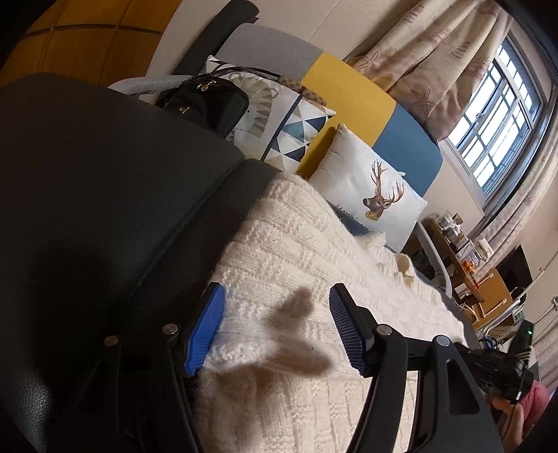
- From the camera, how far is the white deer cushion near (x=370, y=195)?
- about 68.8 centimetres
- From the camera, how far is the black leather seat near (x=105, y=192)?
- about 14.2 centimetres
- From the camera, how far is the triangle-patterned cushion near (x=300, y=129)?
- about 62.3 centimetres
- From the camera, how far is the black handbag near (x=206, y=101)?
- about 51.6 centimetres
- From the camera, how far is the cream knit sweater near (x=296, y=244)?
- about 14.7 centimetres
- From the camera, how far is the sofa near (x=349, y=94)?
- about 66.0 centimetres
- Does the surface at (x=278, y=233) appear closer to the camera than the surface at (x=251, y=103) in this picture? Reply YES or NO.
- YES
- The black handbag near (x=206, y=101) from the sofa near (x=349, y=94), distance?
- about 52.5 centimetres
